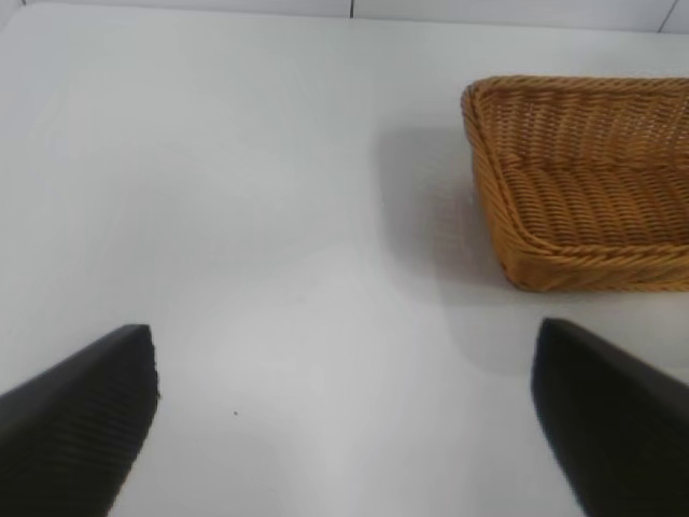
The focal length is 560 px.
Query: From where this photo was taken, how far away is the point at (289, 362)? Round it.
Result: The point at (289, 362) sits about 39 centimetres away.
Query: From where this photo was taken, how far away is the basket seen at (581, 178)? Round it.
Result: The basket seen at (581, 178) sits about 51 centimetres away.
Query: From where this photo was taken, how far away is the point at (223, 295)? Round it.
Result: The point at (223, 295) sits about 42 centimetres away.
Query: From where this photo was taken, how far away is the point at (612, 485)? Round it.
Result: The point at (612, 485) sits about 9 centimetres away.
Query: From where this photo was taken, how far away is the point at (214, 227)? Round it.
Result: The point at (214, 227) sits about 46 centimetres away.
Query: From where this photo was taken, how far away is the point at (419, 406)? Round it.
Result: The point at (419, 406) sits about 38 centimetres away.
